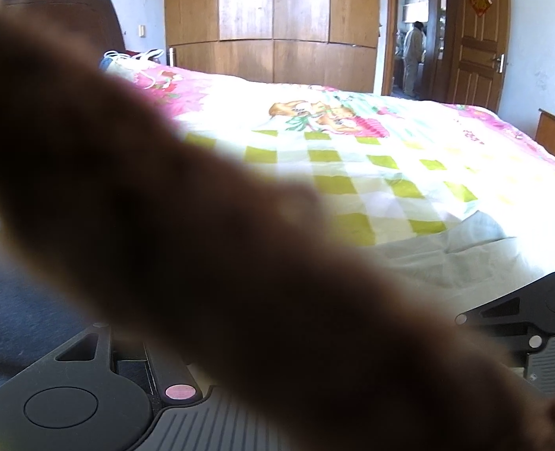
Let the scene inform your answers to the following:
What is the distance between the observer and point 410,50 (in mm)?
4044

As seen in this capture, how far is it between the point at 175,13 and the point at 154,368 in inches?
98.48

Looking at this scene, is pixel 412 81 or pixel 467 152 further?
pixel 412 81

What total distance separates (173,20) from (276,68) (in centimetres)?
92.7

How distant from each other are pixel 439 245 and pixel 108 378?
0.334 meters

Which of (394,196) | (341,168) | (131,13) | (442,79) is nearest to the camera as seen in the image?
(394,196)

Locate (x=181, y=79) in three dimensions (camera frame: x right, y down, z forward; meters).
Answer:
(-0.384, -0.595, 1.044)

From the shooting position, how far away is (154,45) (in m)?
1.692

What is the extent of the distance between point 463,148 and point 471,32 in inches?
105.24

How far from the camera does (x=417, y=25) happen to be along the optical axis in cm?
379.6

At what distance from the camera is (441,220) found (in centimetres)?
34.8

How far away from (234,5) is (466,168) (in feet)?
6.877

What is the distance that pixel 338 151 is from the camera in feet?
1.735

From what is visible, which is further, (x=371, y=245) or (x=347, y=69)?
(x=347, y=69)

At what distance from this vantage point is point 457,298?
0.240m

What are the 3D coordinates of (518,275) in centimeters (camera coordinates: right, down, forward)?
(28.6, 5.6, 25.9)

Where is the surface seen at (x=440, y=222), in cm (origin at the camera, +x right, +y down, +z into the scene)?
(21.4, -0.5, 34.5)

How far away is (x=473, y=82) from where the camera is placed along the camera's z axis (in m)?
2.182

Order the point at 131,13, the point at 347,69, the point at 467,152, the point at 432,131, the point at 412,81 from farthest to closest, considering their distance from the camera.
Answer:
the point at 412,81, the point at 347,69, the point at 131,13, the point at 432,131, the point at 467,152

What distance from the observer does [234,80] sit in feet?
3.638

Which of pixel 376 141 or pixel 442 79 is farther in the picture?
pixel 442 79

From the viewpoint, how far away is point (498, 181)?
1.585 feet

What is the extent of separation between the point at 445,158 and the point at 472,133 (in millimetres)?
363
